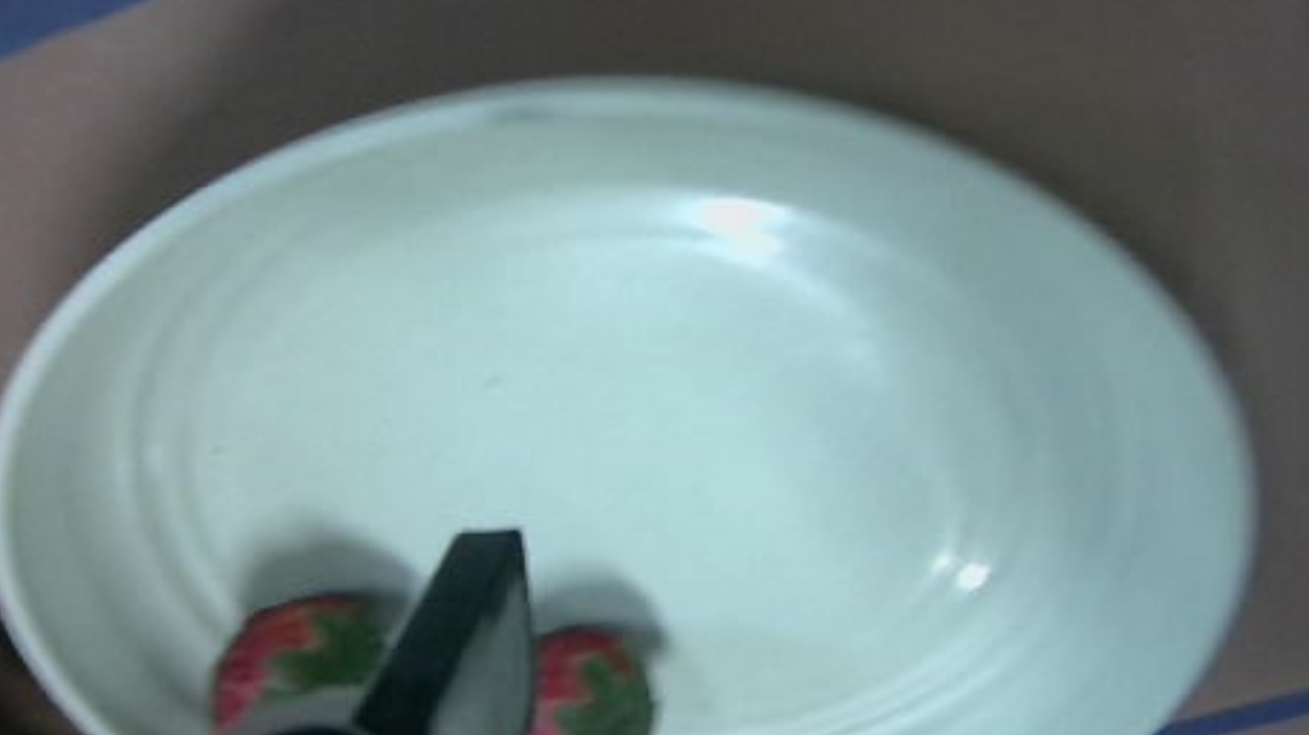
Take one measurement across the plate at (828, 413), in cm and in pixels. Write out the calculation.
Physical size ≈ 18.6 cm
Edge pixels: (56, 313), (1207, 662)
Size in the image = √((1207 − 56)² + (662 − 313)²) = 1203 px
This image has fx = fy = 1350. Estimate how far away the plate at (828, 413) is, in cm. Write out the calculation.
Depth = focal length × physical size / size in the image = 1350 × 18.6 / 1203 = 20.9 cm
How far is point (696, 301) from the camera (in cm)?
20.2
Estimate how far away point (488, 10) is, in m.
0.176
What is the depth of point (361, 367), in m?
0.208
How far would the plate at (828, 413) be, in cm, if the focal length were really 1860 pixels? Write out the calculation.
Depth = focal length × physical size / size in the image = 1860 × 18.6 / 1203 = 28.8 cm
